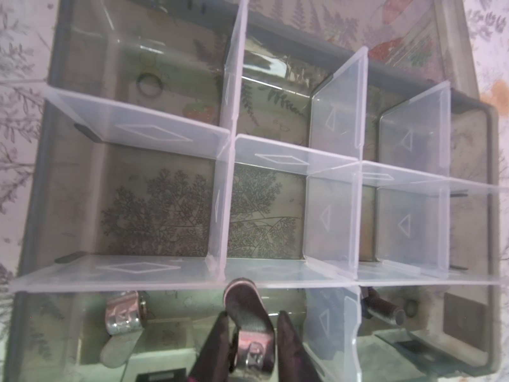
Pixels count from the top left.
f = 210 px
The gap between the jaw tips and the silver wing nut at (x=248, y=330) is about 0.010 metres.
